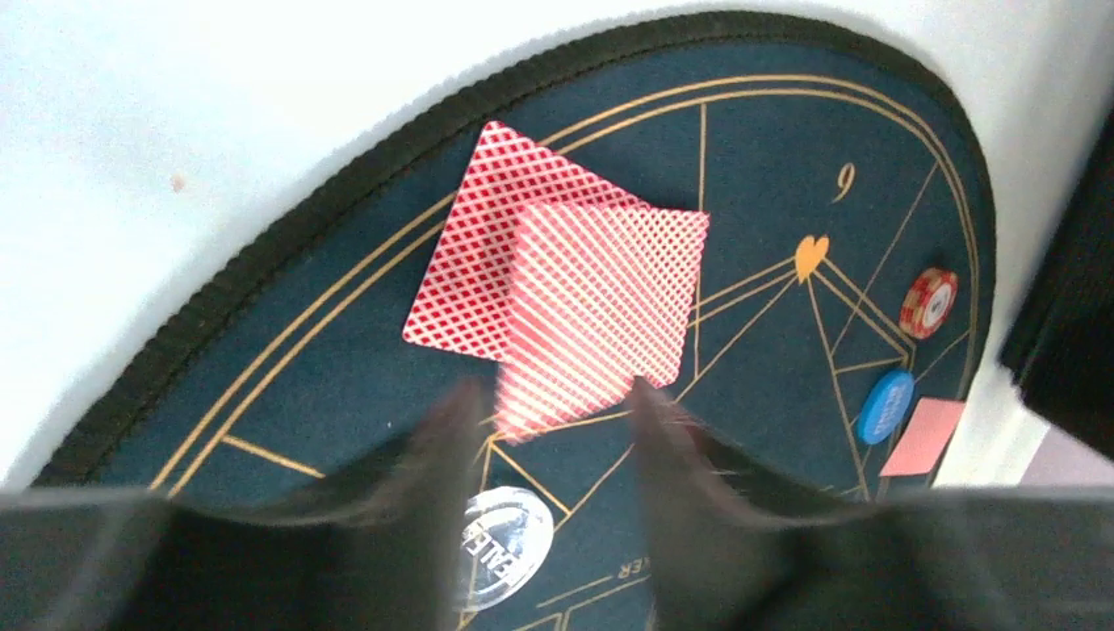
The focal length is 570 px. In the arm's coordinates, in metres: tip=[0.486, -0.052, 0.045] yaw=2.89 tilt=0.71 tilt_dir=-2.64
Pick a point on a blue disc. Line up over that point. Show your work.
Blue disc: at (891, 395)
Spot straight below the gripper: (508, 347)
Offset right in the picture: about 0.258 m
Offset up in the picture: about -0.107 m
Picture right, in the arm's axes = (cos(yaw), sin(yaw)) = (cos(2.89), sin(2.89)) = (-0.969, 0.249)
Picture up, in the arm's axes = (-sin(yaw), cos(yaw)) = (-0.249, -0.969)
Move = offset right * picture right + offset up * picture up = 0.258 * (-0.969, 0.249) + (-0.107) * (-0.249, -0.969) = (-0.223, 0.168) m
New position = tip + move = (0.486, -0.052) + (-0.223, 0.168) = (0.263, 0.116) m
Distance to move = sqrt((-0.223)^2 + 0.168^2) = 0.279 m
Lined up to begin with (within 0.02 m)? 0.279 >= 0.02, so no
